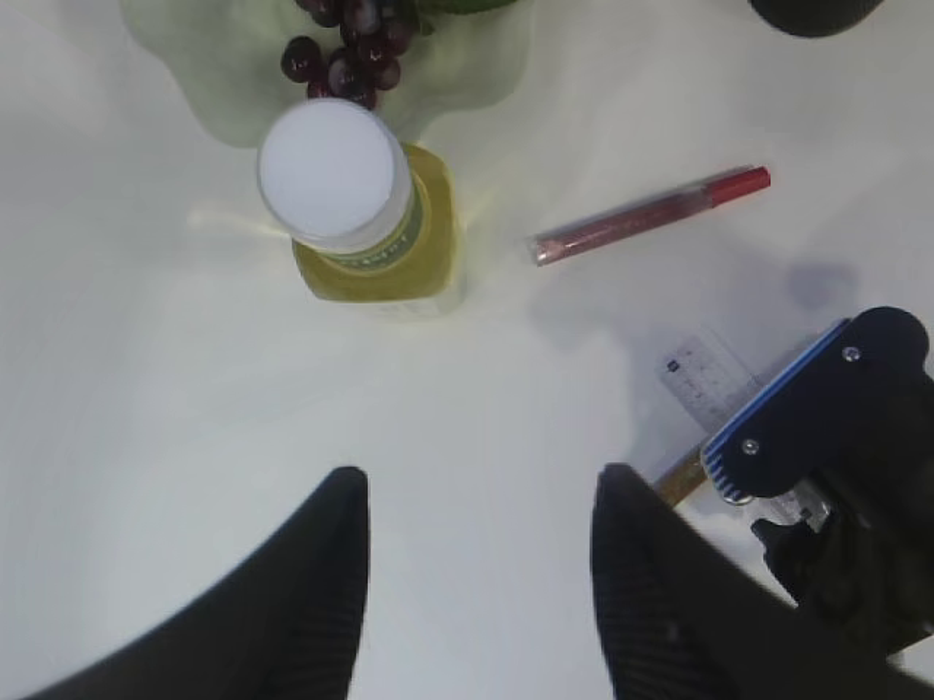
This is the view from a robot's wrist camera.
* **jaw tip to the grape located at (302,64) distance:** 12 inches.
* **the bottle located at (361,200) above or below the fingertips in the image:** Above.
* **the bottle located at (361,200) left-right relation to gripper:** Left.
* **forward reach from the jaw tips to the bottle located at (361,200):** 4 inches.
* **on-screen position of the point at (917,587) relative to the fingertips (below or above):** Below.
